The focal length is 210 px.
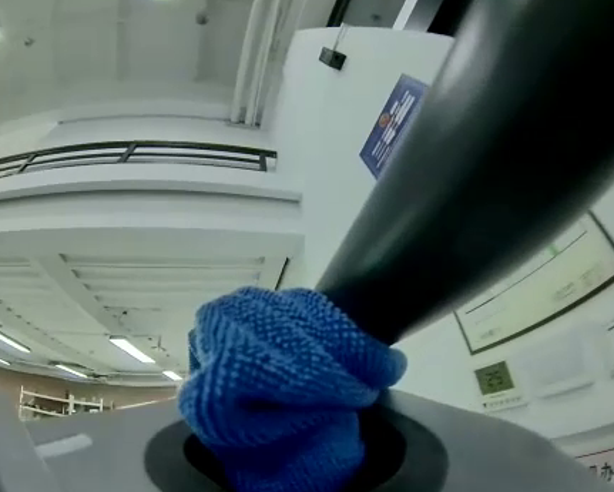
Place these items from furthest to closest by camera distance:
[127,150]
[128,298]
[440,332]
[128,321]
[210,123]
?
[210,123]
[128,321]
[128,298]
[127,150]
[440,332]

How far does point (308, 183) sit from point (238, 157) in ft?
3.64

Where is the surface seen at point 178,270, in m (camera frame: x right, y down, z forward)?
(-1.109, 0.187, 1.697)

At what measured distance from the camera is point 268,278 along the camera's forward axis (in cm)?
186.5

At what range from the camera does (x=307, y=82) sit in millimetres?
1371

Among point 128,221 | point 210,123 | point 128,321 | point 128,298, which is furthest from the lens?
point 210,123

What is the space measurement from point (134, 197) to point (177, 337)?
8.107ft

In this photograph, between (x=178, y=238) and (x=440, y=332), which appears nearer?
(x=440, y=332)

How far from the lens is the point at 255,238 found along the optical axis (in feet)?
4.00

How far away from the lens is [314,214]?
3.723 feet

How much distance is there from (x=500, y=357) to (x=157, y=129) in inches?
136.64

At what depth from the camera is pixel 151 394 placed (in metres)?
3.93

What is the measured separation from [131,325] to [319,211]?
286.9 cm

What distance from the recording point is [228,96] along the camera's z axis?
2.65m

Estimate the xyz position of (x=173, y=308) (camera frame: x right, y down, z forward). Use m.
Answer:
(-1.507, 0.669, 2.116)

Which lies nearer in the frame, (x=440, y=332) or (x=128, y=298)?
(x=440, y=332)

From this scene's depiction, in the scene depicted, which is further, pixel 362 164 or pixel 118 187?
pixel 118 187

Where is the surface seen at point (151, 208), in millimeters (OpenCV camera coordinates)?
(-858, -227, 1055)

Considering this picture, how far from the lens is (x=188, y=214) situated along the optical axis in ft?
3.64

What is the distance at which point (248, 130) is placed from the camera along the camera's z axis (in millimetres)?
2814

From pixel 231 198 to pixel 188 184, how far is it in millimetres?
264

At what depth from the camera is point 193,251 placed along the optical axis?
121.3 cm

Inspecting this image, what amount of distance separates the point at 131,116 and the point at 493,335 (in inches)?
160.20
